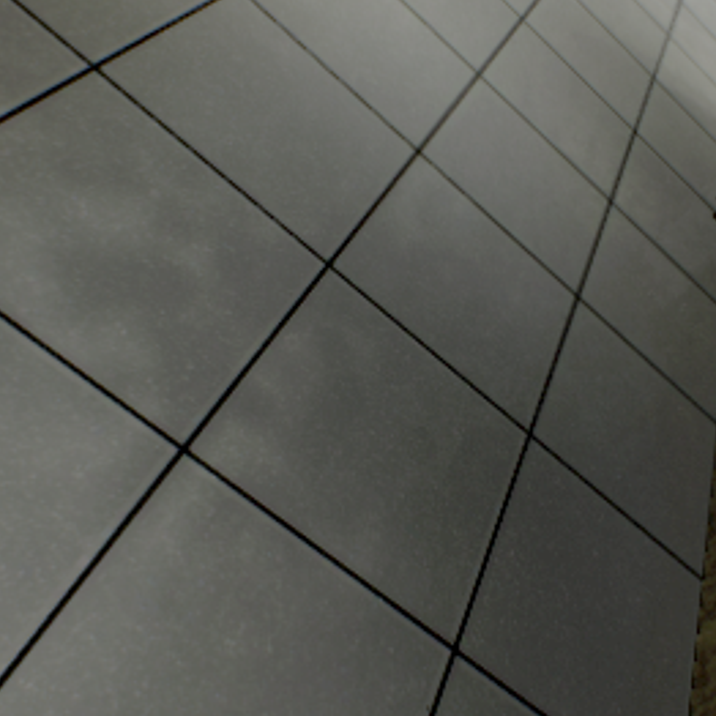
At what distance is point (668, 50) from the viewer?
3365 mm

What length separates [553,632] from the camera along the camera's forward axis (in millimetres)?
1434

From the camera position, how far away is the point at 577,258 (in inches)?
83.6

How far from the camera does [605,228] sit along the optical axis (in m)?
2.29

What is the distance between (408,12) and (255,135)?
32.6 inches

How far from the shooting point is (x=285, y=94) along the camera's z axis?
5.94 feet

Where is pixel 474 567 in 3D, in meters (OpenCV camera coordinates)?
(0.20, 0.35, 1.42)

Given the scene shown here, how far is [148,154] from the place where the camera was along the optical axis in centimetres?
152

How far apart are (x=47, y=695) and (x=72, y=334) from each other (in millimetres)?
475

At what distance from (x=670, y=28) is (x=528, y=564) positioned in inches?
113

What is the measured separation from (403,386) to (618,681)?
0.64m

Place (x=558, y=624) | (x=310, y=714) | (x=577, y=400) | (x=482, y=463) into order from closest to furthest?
(x=310, y=714) → (x=558, y=624) → (x=482, y=463) → (x=577, y=400)

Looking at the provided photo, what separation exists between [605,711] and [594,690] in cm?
4

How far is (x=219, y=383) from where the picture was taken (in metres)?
1.34

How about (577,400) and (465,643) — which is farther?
(577,400)

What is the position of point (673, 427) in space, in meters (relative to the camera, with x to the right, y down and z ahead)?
(0.75, 0.17, 1.97)

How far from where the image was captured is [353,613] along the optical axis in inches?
49.4

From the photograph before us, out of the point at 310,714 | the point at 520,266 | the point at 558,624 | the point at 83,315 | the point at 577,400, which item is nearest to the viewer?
the point at 310,714

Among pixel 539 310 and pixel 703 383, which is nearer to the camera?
pixel 539 310

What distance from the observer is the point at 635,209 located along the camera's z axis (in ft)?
8.05

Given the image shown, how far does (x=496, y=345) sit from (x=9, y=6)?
1.02m

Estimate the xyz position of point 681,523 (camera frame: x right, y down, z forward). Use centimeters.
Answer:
(70, 36, 179)
